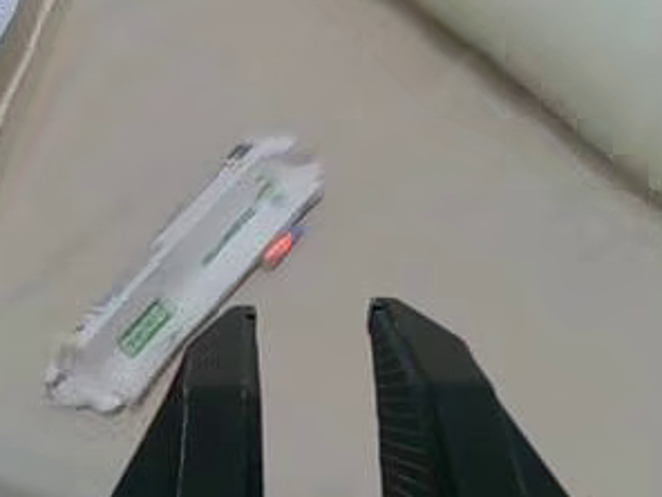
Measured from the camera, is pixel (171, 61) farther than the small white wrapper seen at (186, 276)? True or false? true
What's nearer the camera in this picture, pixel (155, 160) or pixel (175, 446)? pixel (175, 446)
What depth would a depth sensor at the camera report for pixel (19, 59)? 36.7 centimeters
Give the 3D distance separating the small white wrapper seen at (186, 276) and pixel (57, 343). 5.1 centimeters
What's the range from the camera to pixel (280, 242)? 34.5 centimeters
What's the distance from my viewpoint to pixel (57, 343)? 31.0 centimeters
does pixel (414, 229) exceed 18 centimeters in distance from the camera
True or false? true
